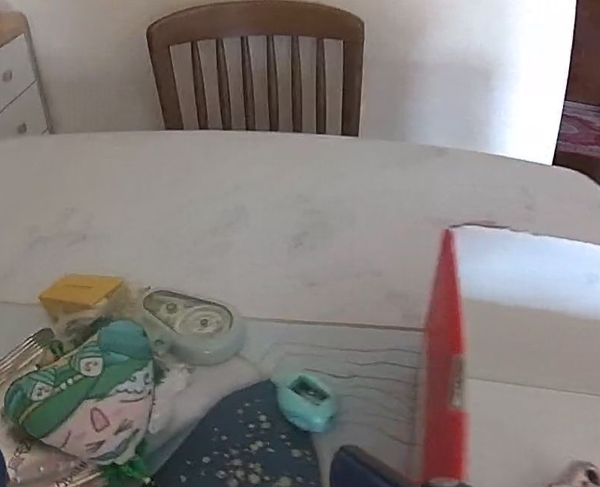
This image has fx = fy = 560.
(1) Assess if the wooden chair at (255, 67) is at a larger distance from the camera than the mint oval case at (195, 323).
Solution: yes
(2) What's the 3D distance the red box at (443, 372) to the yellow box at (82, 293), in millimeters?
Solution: 228 millimeters
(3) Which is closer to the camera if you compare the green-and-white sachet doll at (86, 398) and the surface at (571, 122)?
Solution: the green-and-white sachet doll at (86, 398)
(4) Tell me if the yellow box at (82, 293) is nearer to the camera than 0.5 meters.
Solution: yes
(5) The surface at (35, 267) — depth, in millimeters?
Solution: 428 millimeters
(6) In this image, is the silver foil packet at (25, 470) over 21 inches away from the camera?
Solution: no
